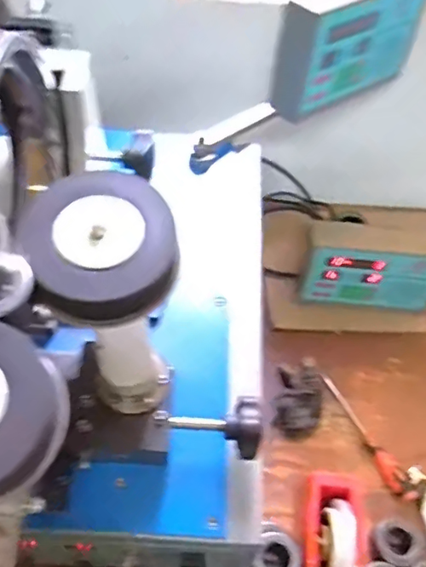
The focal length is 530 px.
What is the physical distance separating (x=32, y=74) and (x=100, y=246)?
0.219 m

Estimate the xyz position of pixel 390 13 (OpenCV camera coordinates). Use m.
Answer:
(0.232, -0.353, 0.736)

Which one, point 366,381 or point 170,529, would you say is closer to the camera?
point 170,529

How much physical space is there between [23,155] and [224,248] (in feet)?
0.924

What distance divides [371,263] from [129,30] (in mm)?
524

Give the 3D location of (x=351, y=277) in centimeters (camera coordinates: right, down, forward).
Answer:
(22.5, -0.8, 88.3)

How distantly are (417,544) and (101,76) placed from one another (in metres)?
0.847

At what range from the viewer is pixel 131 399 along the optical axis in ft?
1.710

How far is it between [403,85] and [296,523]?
0.710 meters

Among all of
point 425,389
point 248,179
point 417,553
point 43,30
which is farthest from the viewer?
point 425,389

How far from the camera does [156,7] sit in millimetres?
829

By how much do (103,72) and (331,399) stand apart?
2.128 feet

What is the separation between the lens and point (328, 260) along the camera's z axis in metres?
0.863

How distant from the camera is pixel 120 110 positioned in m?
0.949

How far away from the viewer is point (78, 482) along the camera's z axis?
549 millimetres

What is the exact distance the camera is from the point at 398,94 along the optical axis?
36.35 inches

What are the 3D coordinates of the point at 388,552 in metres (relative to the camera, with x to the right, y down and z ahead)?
(0.227, 0.346, 0.676)

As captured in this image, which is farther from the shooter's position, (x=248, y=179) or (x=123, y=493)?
(x=248, y=179)

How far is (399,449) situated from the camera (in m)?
0.825

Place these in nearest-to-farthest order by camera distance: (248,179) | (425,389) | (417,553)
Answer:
1. (417,553)
2. (248,179)
3. (425,389)

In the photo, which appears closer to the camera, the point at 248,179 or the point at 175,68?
the point at 248,179

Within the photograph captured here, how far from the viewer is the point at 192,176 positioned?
30.11 inches

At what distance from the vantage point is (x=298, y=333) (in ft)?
3.007
